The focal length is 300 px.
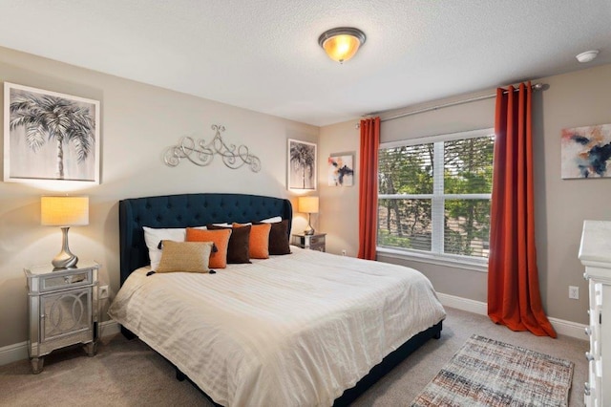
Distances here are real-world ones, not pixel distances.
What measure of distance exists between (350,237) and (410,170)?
53.3 inches

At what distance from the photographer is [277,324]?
162 centimetres

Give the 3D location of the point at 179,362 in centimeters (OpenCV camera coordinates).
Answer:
(-79, 100, 188)

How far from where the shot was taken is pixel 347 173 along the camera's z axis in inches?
185

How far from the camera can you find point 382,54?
2533mm

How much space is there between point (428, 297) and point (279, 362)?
1.71m

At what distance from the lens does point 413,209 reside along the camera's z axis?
4078 millimetres

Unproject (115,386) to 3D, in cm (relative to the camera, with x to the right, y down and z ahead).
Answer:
(-134, 129, 212)

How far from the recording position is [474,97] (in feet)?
11.3

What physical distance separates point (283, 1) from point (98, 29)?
1386 millimetres

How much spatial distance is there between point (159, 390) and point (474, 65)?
12.1 ft

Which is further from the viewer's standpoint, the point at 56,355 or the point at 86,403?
the point at 56,355

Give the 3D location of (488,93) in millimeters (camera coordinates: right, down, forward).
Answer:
(2041, -1231, 3342)

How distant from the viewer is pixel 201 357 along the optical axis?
5.59 feet

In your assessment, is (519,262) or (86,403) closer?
(86,403)

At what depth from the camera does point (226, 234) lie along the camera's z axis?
3047mm

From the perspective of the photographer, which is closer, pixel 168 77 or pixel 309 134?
pixel 168 77

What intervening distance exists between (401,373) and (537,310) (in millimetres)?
1731

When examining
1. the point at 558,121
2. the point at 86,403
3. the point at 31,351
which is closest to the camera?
the point at 86,403

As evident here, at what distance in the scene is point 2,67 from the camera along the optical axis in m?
2.40

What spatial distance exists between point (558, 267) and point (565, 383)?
4.03ft

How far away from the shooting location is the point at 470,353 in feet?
8.38

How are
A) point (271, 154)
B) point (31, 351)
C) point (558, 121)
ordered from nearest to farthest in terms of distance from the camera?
point (31, 351)
point (558, 121)
point (271, 154)
